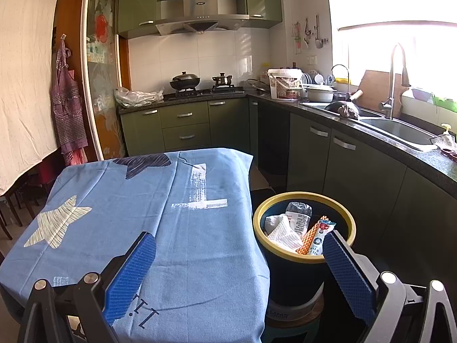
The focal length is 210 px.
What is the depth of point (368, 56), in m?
1.07
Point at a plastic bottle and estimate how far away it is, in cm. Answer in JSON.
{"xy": [299, 213], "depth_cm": 45.3}
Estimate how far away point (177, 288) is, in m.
0.25
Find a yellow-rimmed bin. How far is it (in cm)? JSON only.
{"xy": [297, 276], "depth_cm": 39.5}
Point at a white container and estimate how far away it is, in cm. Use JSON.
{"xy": [285, 84], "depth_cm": 125.3}
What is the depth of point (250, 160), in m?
0.70
